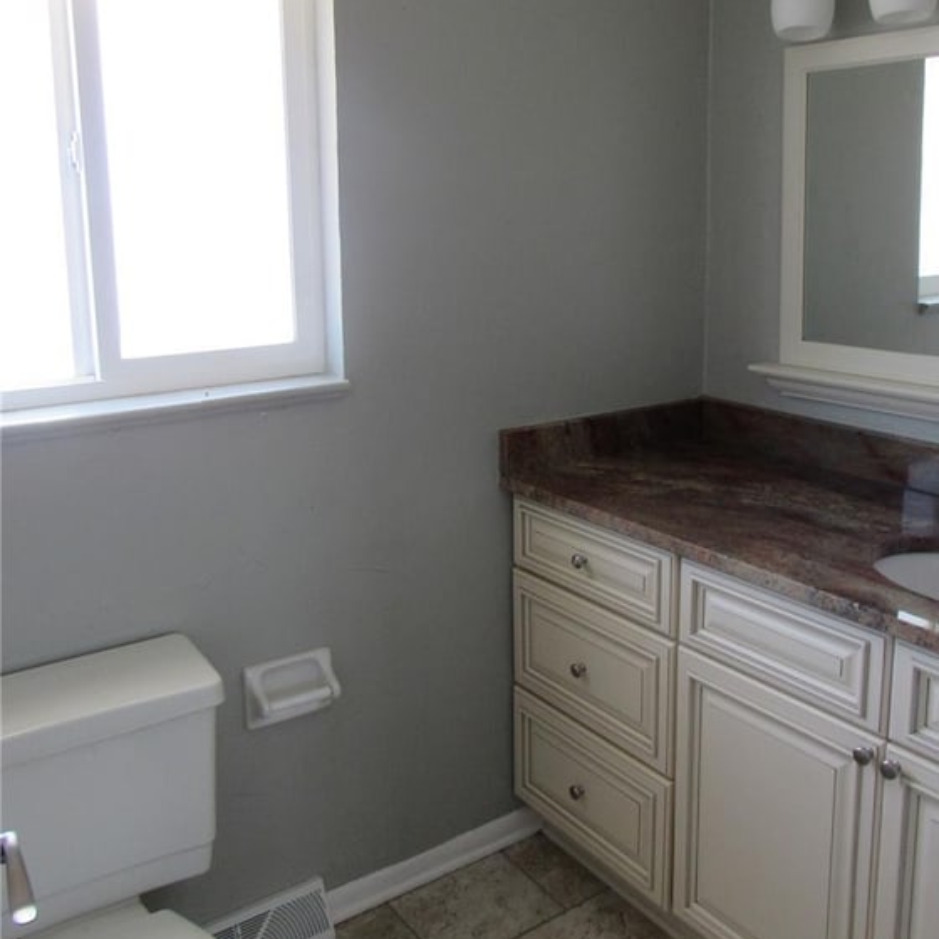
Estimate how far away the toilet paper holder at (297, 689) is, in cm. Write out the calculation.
Edge pixels: (244, 702), (337, 677)
True span ≈ 18.9 cm
Span in pixels = √((337 − 244)² + (702 − 677)²) = 96 px
Focal length ≈ 990 px
Distance = focal length × true span ÷ span in pixels = 990 × 18.9 ÷ 96 = 194.9 cm
